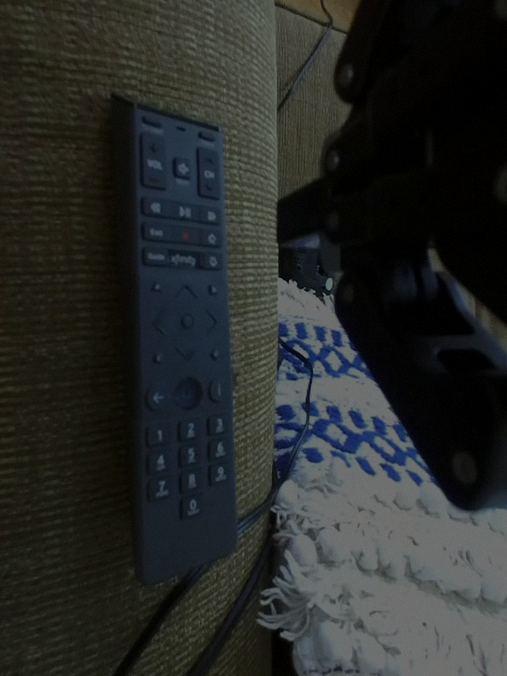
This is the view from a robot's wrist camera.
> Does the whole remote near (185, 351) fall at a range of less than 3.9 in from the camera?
no
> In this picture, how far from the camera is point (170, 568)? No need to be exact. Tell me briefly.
About 7 in from the camera.
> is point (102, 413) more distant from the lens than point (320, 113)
no
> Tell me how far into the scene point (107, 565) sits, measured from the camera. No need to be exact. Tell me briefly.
Maybe 8 in.
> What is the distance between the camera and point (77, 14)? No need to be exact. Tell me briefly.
I'd say 7 in.
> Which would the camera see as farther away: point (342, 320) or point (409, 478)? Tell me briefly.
Farther: point (409, 478)
